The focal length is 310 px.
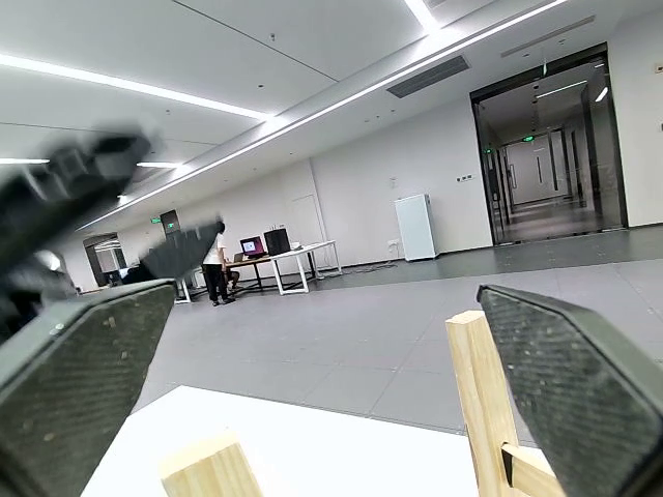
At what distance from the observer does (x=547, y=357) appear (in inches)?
2.67

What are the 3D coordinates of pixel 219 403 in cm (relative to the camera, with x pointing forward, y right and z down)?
(64.2, -22.6, 27.6)

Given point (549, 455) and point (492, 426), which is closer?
point (549, 455)

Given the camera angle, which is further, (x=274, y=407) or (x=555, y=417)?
(x=274, y=407)

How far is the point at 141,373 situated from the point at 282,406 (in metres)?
0.549

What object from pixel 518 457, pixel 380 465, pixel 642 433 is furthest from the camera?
pixel 380 465

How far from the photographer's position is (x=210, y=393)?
0.695 metres

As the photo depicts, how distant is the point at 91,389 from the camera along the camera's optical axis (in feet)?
0.206

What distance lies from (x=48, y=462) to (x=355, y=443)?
0.453 meters

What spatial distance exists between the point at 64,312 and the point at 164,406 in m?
0.753

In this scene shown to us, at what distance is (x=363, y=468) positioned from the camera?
39.6 cm

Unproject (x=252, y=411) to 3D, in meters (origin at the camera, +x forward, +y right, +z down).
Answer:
(0.583, -0.144, 0.267)

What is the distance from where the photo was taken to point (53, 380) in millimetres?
54

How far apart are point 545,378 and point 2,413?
0.324 ft

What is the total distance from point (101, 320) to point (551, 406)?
3.78 inches

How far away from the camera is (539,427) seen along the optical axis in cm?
7.0

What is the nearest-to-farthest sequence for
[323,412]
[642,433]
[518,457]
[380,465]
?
[642,433] → [518,457] → [380,465] → [323,412]

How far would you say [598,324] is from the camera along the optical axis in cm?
6.0

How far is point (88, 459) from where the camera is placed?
61mm

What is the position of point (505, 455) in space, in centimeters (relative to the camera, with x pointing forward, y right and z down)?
(20.7, 11.5, 12.3)

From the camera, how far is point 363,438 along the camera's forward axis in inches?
17.65

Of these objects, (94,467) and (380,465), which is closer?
(94,467)

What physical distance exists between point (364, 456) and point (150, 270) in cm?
37.1
